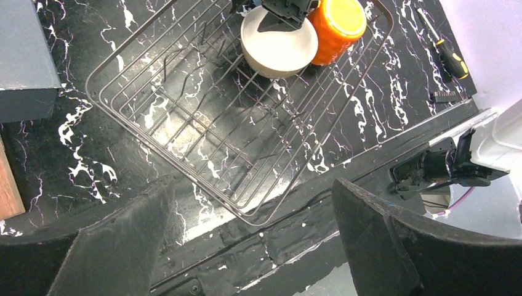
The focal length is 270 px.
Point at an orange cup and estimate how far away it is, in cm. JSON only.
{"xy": [335, 28], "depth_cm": 38.9}
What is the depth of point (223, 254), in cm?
40.3
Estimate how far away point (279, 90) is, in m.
0.470
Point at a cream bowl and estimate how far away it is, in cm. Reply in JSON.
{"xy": [280, 46], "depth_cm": 37.8}
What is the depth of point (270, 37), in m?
0.376
